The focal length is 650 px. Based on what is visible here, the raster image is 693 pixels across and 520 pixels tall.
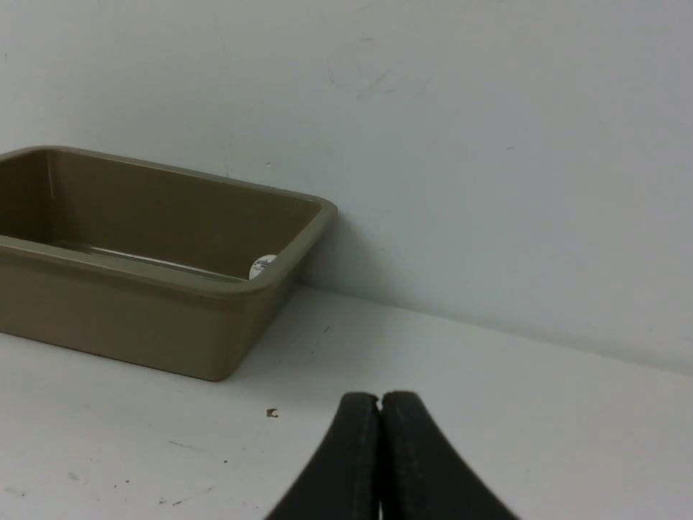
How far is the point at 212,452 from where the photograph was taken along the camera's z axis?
404 millimetres

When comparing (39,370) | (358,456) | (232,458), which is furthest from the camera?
(39,370)

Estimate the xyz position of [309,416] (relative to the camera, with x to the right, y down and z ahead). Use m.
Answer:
(-0.026, 0.108, 0.449)

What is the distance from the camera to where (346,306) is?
2.018ft

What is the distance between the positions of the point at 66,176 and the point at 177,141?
111 mm

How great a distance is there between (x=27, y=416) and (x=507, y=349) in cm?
37.6

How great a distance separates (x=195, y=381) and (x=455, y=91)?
0.309 m

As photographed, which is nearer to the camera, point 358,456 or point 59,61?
point 358,456

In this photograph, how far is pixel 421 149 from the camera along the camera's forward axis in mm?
567

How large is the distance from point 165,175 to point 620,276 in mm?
416

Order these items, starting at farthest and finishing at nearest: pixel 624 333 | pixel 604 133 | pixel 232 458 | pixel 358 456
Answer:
1. pixel 624 333
2. pixel 604 133
3. pixel 232 458
4. pixel 358 456

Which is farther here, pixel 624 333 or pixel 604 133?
pixel 624 333

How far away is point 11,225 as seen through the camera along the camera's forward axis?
590 millimetres

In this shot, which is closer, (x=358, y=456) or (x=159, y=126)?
(x=358, y=456)

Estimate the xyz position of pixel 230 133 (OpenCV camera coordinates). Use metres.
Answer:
(-0.106, -0.116, 0.607)

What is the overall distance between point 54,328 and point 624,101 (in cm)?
46.2

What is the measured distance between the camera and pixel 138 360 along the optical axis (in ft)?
1.550

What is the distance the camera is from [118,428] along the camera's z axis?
1.360 ft

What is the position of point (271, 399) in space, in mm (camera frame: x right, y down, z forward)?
(-53, 98, 462)

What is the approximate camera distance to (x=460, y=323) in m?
0.611

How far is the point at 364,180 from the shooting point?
591 millimetres

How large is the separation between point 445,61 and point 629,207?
194 millimetres

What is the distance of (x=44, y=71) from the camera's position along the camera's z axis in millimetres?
631
